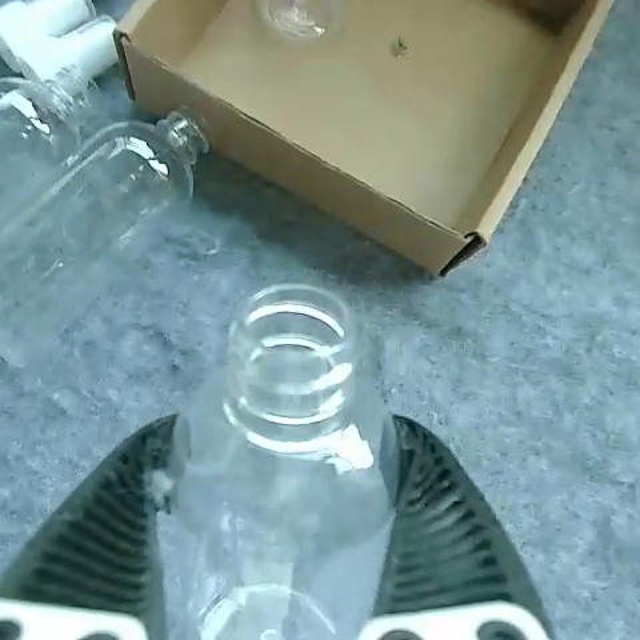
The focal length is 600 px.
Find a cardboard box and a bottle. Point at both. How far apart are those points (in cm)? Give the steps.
Cardboard box: at (411, 140), depth: about 26.1 cm
Bottle: at (286, 447), depth: about 11.4 cm
Offset in the image plane: about 11.4 cm
Depth offset = 26.1 - 11.4 = 14.7 cm
Straight-line distance = sqrt(offset in the image plane^2 + depth offset^2) = sqrt(11.4^2 + 14.7^2) = 18.6 cm
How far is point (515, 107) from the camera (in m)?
0.272
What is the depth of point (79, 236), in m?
0.232
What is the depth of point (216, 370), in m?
0.223
